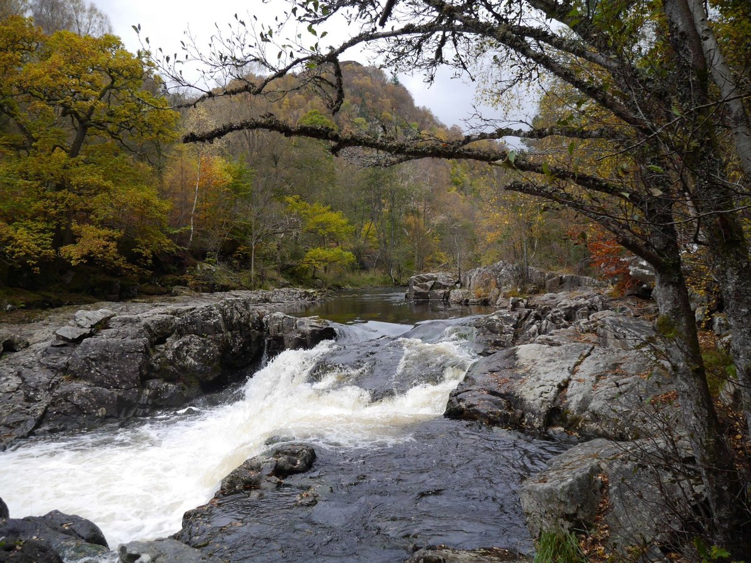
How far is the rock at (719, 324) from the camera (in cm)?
676.6
